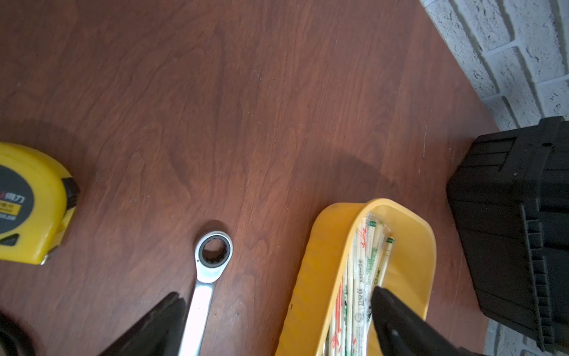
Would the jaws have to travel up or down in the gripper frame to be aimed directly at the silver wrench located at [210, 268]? Down.
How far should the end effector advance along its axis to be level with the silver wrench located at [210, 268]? 5.4 centimetres.
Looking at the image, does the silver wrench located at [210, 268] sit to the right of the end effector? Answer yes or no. No.
